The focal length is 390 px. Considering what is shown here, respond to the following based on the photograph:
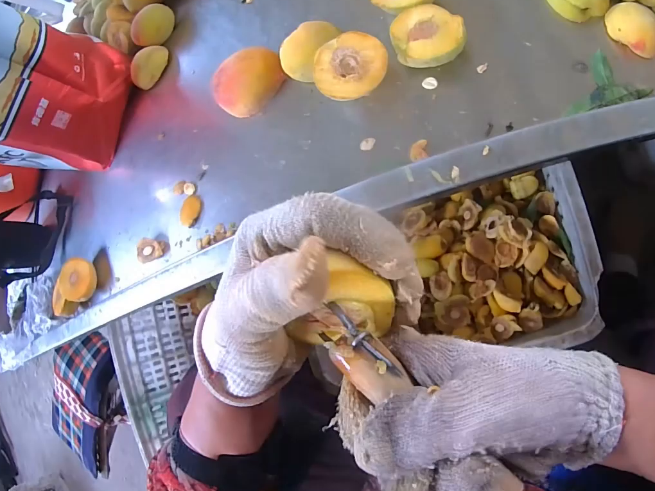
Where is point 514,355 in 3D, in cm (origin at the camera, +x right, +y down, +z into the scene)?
(8.1, 4.7, 15.2)

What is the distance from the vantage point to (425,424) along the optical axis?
0.443ft

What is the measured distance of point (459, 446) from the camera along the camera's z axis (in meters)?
0.130

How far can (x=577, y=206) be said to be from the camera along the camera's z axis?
1.154 feet

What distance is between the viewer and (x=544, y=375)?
0.452ft

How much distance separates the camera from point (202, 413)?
20.6 cm

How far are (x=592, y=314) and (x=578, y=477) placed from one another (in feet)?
0.705

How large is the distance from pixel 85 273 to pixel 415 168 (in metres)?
0.457

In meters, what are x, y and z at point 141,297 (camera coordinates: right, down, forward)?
(-0.193, 0.048, 0.371)

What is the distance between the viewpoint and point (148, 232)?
1.469 feet

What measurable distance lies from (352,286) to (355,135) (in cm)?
21.0

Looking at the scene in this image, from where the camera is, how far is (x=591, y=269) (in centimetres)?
34.5

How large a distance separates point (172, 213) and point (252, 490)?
1.022ft

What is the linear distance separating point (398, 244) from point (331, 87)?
20.6cm

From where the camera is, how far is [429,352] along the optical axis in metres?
0.166

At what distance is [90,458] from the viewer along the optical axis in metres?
0.746

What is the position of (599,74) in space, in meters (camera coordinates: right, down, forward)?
(0.218, -0.153, 0.249)
